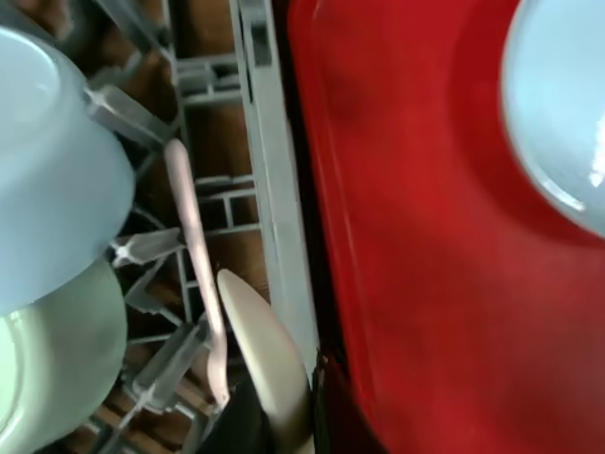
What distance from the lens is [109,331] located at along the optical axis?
0.567 feet

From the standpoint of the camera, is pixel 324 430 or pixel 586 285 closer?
pixel 324 430

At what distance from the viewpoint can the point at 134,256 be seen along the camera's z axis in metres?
0.142

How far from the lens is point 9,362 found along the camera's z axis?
0.449 ft

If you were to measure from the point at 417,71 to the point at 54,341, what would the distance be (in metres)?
0.222

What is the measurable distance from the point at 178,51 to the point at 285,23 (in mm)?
61

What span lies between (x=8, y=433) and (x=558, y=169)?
0.954ft

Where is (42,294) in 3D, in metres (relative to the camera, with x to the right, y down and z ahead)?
(-0.091, 0.023, 0.140)

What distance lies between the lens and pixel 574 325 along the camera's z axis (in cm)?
24.8

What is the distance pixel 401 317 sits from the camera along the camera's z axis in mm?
241

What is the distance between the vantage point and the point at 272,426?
0.234 feet

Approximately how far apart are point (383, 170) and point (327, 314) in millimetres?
89

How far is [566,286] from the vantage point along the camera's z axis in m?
0.246

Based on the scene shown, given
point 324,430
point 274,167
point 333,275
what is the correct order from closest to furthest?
point 324,430
point 274,167
point 333,275

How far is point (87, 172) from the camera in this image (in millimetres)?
142

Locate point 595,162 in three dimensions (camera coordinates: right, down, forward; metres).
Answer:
(0.172, -0.038, 0.240)

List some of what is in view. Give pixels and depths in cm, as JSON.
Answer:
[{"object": "white spoon", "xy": [267, 366], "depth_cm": 7.7}, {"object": "white utensil handle", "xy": [195, 252], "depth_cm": 20.2}]

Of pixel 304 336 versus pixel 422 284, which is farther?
pixel 422 284
